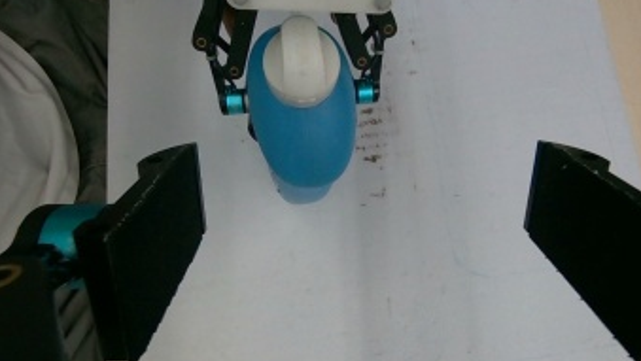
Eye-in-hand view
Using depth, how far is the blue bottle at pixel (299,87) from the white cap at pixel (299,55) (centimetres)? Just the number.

1.4

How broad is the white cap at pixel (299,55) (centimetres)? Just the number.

3.5

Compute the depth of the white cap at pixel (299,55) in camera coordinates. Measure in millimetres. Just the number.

177

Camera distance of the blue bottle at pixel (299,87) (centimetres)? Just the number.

18.3

